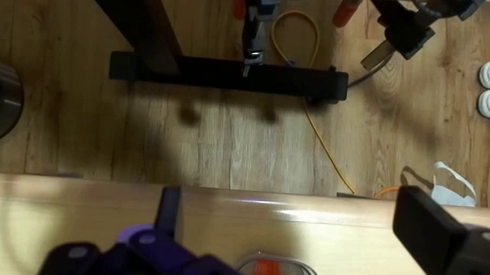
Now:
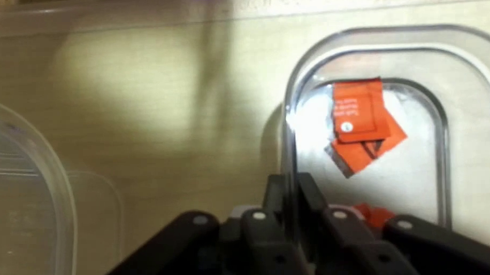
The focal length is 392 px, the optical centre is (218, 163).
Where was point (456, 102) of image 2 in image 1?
[320, 271]
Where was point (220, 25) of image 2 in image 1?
[212, 217]
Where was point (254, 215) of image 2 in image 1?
on the gripper
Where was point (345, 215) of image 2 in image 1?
on the gripper
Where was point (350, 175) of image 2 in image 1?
out of view
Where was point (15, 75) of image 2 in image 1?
[93, 228]
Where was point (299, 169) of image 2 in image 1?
out of view
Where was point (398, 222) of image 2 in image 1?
on the gripper
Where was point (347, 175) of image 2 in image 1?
out of view
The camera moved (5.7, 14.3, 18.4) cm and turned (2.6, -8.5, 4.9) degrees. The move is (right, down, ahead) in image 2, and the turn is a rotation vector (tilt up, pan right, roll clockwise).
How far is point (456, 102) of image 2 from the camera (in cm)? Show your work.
Same point in image 1: (320, 271)
Lens distortion: small
Without the rotation = (320, 271) rotated by (-2.6, 8.5, -4.9) degrees = (397, 284)
Parallax in y = 284 − 102 = 182 px
Pixels from centre = 284 − 163 = 121 px
Depth = (focal length × move down − pixels from centre × move ahead) ÷ parallax = (392 × 14.3 − 121 × 18.4) ÷ 182 = (5605.6 − 2226.4) ÷ 182 = 3379.2 ÷ 182 = 18.6 cm
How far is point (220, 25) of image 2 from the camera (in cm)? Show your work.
Same point in image 1: (212, 217)
Lens distortion: small
Without the rotation = (212, 217) rotated by (-2.6, 8.5, -4.9) degrees = (276, 234)
Parallax in y = 234 − 25 = 209 px
Pixels from centre = 234 − 163 = 71 px
Depth = (focal length × move down − pixels from centre × move ahead) ÷ parallax = (392 × 14.3 − 71 × 18.4) ÷ 209 = (5605.6 − 1306.4) ÷ 209 = 4299.2 ÷ 209 = 20.6 cm
